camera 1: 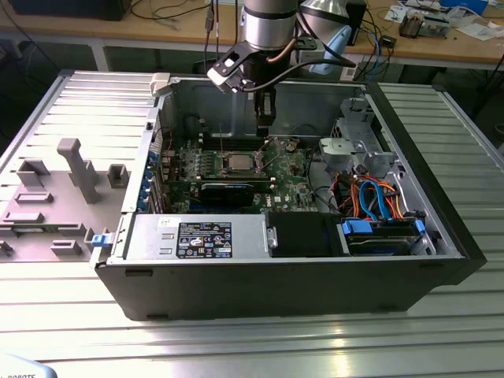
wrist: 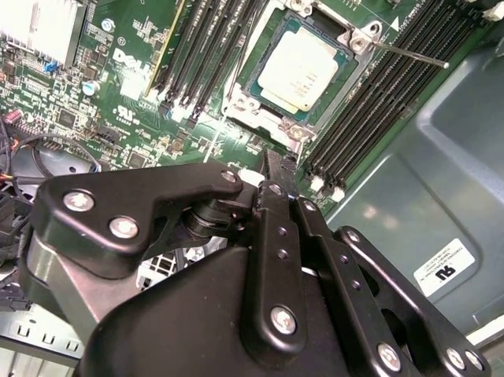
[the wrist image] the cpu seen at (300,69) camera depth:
20 cm.
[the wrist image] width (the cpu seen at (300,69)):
4 cm.
